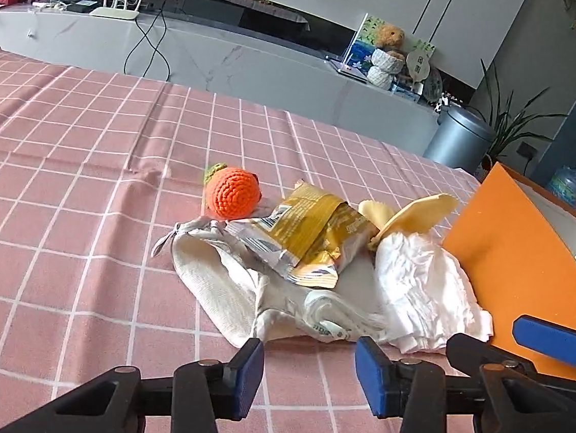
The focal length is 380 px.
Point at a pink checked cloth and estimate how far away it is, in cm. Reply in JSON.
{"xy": [43, 181], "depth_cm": 24.9}
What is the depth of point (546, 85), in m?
1.760
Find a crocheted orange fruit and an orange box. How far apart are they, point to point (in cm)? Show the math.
Crocheted orange fruit: pixel (232, 192), depth ~ 27.4 cm
Orange box: pixel (530, 254), depth ~ 26.9 cm
Gap in the image plane ~ 23.7 cm
Depth gap = 27.4 - 26.9 = 0.5 cm
Distance = sqrt(gap in the image plane**2 + depth gap**2) = sqrt(23.7**2 + 0.5**2) = 23.7 cm
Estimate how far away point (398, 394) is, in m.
0.100
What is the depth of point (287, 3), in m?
1.383
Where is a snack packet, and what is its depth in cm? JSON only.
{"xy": [314, 234], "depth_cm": 26.0}
